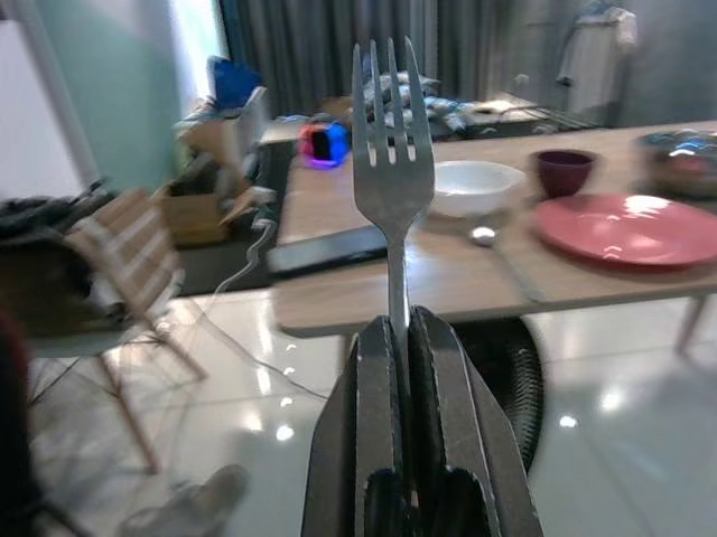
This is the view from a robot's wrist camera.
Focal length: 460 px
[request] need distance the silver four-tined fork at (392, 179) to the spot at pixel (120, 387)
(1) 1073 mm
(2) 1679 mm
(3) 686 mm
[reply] 1
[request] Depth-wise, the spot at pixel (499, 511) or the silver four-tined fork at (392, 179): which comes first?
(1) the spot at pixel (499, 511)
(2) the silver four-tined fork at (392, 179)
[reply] 1
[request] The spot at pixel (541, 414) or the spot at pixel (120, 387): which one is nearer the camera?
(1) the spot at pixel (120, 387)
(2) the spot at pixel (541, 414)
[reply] 2
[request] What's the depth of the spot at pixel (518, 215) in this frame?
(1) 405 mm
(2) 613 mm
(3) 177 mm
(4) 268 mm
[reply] 2
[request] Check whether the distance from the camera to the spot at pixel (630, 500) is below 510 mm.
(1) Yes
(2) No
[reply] 2
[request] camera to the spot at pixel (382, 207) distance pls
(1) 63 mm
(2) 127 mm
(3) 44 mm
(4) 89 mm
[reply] 2
